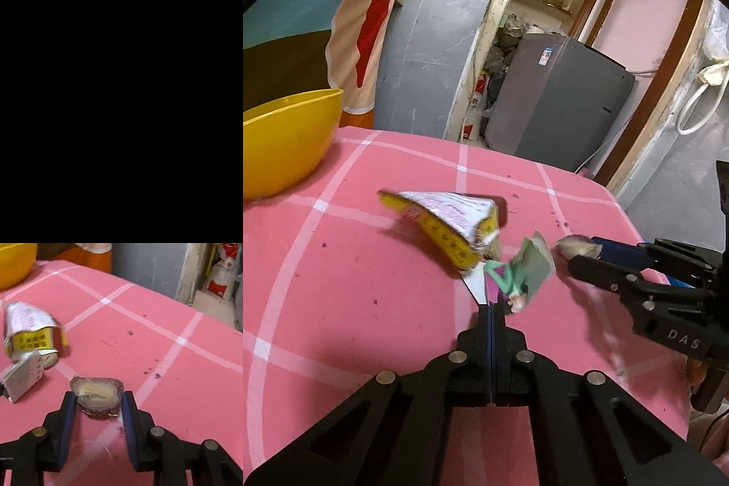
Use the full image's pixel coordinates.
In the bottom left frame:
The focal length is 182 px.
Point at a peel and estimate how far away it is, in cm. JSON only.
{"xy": [97, 394], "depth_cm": 11.2}
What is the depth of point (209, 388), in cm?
13.3
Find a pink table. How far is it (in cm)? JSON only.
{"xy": [173, 353], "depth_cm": 16.6}
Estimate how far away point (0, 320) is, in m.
0.197
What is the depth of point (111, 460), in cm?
10.4
